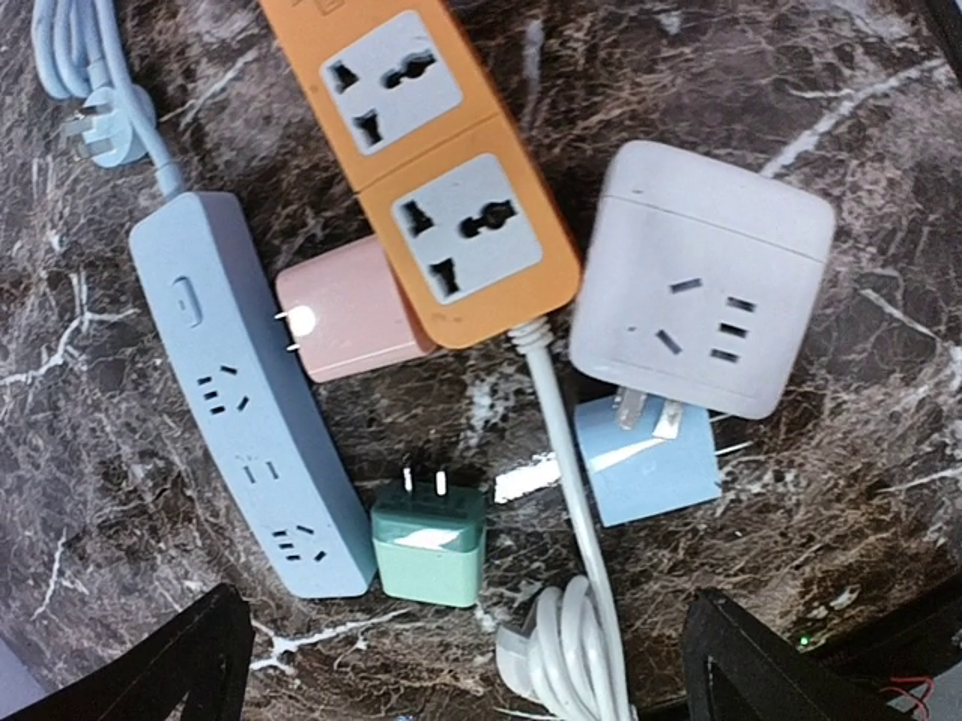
To get the blue-grey power strip at (212,301) to the horizontal middle of the wrist-camera image, which way does it need to be moved sideways? -> Right
I'm trying to figure out the layout here. Is the blue-grey power strip at (212,301) on the left or the right of the orange power strip at (453,191) in the photo? -> Left
